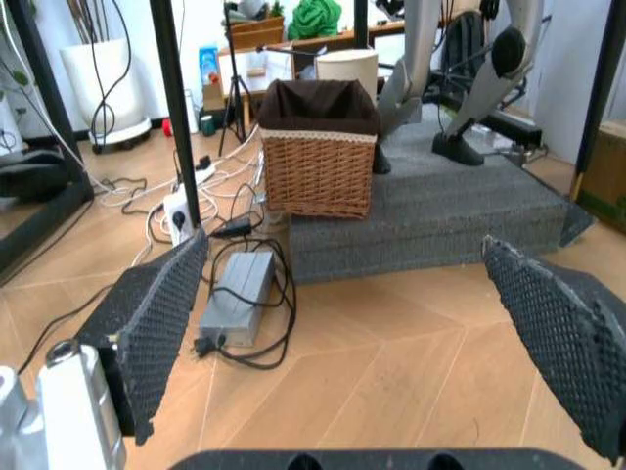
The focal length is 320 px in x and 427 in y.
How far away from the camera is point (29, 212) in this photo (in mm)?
1500

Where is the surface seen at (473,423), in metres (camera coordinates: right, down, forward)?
(0.298, 0.266, 0.577)

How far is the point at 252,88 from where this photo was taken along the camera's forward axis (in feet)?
6.96

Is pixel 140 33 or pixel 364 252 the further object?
pixel 140 33

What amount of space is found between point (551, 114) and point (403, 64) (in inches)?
38.24

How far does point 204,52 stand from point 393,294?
75.28 inches

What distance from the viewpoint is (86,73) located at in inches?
73.97

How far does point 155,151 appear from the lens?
2025mm

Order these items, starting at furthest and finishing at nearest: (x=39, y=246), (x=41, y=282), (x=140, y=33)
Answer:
1. (x=140, y=33)
2. (x=39, y=246)
3. (x=41, y=282)

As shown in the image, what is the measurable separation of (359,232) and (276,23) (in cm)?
156.0

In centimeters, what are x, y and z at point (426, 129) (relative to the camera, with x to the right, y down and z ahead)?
(51.2, -33.7, 141.2)

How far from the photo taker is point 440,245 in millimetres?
884

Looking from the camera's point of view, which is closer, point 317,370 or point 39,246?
point 317,370

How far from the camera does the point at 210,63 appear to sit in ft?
7.11

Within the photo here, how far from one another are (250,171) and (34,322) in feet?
3.09

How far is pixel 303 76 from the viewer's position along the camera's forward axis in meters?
2.13

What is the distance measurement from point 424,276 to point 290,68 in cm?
156.3

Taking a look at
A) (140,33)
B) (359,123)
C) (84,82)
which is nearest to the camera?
(359,123)

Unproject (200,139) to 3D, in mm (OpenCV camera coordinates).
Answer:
(-754, -461, 2133)

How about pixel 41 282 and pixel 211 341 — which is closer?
pixel 211 341

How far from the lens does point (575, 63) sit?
4.220ft

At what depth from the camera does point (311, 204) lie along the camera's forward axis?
0.89 m

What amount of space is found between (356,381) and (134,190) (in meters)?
1.33
